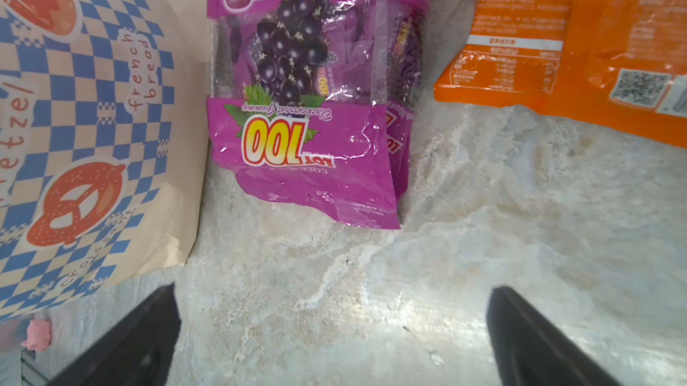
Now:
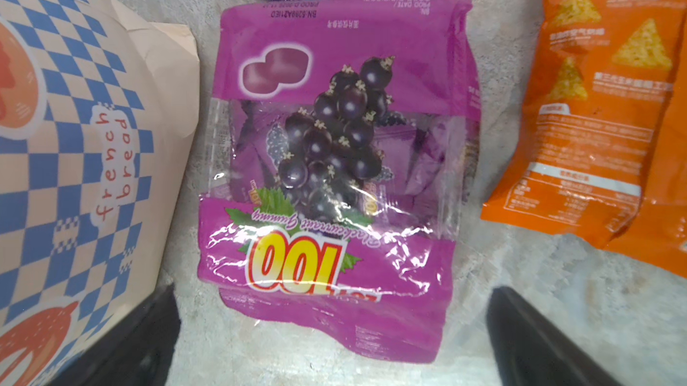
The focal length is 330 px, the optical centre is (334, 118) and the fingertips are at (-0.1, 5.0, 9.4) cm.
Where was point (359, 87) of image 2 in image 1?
out of view
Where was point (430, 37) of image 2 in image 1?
out of view
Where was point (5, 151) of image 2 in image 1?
[55, 48]
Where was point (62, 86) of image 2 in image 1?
[95, 13]
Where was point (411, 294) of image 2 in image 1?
[356, 156]
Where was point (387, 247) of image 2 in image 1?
[337, 119]
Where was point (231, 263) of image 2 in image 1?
[231, 146]
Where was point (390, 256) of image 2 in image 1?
[339, 126]
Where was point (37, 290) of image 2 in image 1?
[91, 146]
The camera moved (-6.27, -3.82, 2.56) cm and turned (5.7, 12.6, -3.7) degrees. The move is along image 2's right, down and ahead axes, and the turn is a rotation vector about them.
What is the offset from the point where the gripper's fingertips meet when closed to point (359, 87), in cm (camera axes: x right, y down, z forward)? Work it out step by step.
Same point in image 1: out of view, so can't triangulate
Estimated depth ≈ 15.6 cm
Right of the camera = (x - centre x) × depth / focal length = (359 - 334) × 15.6 / 330 = 1.2 cm
Down from the camera = (y - centre y) × depth / focal length = (87 - 118) × 15.6 / 330 = -1.5 cm
From the fingertips = (right, down, depth) - fingertips = (1.2, -1.5, 15.6) - (-0.1, 5.0, 9.4) = (1.3, -6.5, 6.2) cm
Between the fingers? no
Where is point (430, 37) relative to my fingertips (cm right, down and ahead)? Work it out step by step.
Same point in image 1: out of view, so can't triangulate
Estimated depth ≈ 14.8 cm
Right of the camera ≈ 4.4 cm
Down from the camera ≈ -3.4 cm
From the fingertips = (right, down, depth) - fingertips = (4.4, -3.4, 14.8) - (-0.1, 5.0, 9.4) = (4.5, -8.4, 5.4) cm
Between the fingers? no
